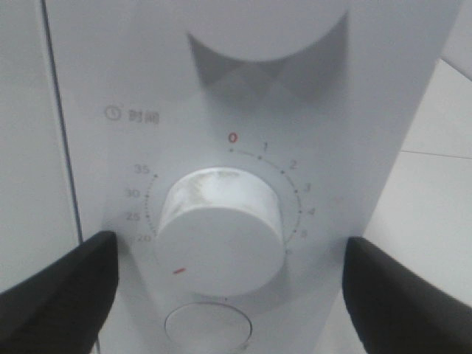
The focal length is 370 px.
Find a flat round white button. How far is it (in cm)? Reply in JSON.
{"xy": [207, 324], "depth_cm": 14.6}
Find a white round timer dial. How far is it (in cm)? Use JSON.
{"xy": [220, 237], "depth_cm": 9.8}
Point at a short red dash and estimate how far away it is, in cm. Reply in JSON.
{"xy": [177, 271], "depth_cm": 10.5}
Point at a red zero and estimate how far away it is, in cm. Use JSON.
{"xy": [232, 137], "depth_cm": 9.9}
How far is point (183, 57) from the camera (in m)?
0.09
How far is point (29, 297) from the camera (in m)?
0.07
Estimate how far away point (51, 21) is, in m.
0.08
